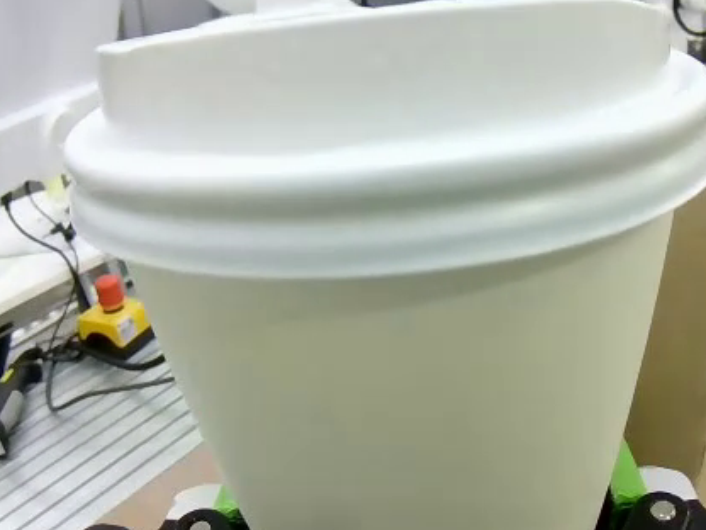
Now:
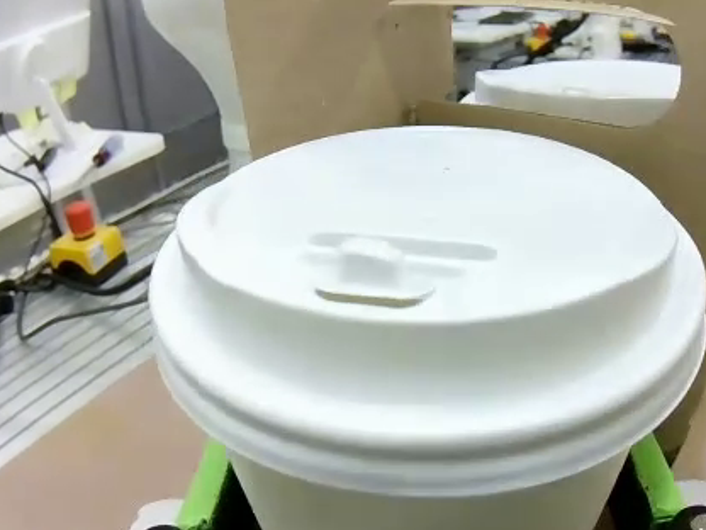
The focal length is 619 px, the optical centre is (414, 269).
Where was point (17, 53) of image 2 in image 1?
[45, 121]
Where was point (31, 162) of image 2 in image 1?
[57, 230]
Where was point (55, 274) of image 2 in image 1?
[83, 345]
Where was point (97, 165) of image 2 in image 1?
hidden
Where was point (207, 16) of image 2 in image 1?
hidden
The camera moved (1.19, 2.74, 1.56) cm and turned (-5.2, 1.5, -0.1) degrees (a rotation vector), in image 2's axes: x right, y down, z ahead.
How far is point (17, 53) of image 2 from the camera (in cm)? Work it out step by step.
Same point in image 1: (45, 121)
Lens distortion: too large to triangulate
Depth ≈ 76.5 cm
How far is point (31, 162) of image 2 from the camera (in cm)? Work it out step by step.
Same point in image 1: (57, 230)
Lens distortion: too large to triangulate
Depth ≈ 84.7 cm
